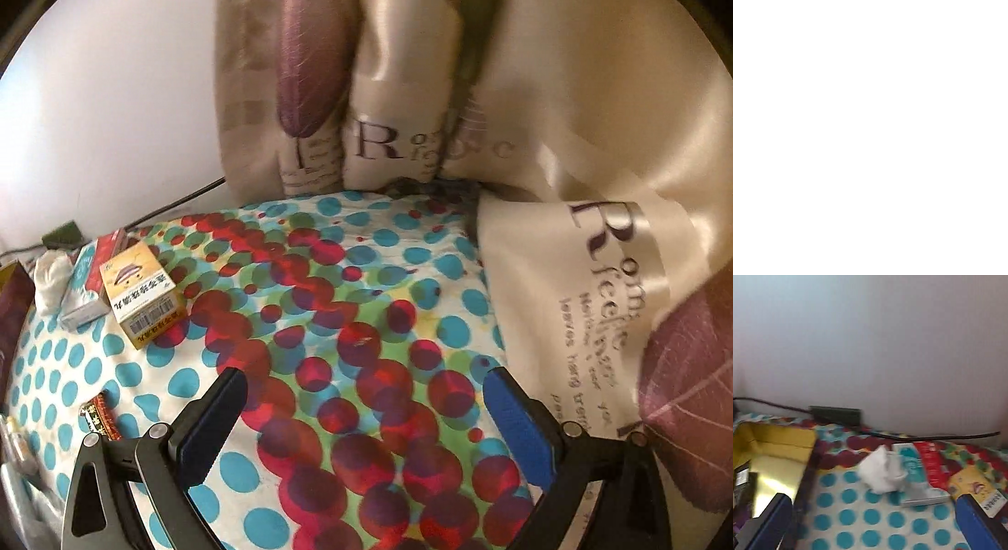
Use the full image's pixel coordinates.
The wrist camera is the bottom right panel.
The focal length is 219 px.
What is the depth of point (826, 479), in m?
0.339
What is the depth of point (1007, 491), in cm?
30.7
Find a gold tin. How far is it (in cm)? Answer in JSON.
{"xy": [770, 450], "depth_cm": 36.3}
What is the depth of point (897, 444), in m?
0.373
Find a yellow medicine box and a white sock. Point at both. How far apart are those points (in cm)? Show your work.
Yellow medicine box: at (978, 489), depth ≈ 28.4 cm
White sock: at (882, 473), depth ≈ 29.5 cm
Difference across the image ≈ 14.2 cm
Depth difference = 29.5 − 28.4 = 1.1 cm
Straight-line distance = √(difference across the image² + depth difference²) = √(14.2² + 1.1²) = 14.2 cm
